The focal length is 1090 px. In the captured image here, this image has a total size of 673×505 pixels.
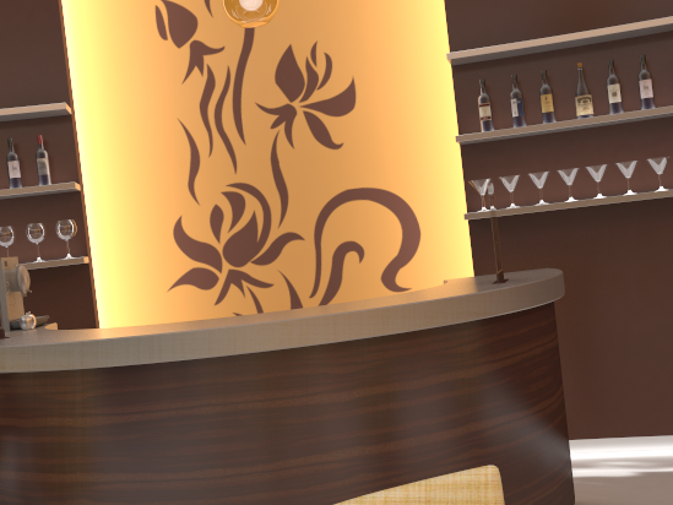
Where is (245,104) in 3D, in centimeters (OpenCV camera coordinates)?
(-58, -95, 697)

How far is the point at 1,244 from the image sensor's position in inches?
237

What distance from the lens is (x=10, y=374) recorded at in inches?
157

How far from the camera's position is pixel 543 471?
172 inches

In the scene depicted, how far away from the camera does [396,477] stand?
12.7 feet

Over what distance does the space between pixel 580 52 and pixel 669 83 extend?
0.50m

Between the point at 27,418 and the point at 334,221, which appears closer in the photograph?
the point at 27,418

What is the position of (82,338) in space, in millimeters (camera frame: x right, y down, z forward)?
(-911, 310, 3853)

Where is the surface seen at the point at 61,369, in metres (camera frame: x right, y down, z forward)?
(-0.98, 0.42, 3.81)

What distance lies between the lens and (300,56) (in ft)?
22.8

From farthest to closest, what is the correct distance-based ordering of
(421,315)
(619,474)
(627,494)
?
(619,474) → (627,494) → (421,315)

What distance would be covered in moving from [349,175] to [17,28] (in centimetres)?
221

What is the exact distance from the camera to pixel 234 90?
698 centimetres

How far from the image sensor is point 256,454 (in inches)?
148

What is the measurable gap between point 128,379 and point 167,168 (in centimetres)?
340

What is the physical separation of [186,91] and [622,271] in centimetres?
294

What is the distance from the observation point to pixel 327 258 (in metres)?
6.96

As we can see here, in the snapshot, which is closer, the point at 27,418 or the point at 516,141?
the point at 27,418

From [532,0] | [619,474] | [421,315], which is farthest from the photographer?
[532,0]

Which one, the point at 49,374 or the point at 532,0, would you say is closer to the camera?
the point at 49,374

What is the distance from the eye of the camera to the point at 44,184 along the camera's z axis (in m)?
6.07

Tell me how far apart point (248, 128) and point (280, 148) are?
0.25 meters

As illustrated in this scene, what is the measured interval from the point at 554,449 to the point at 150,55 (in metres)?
3.87
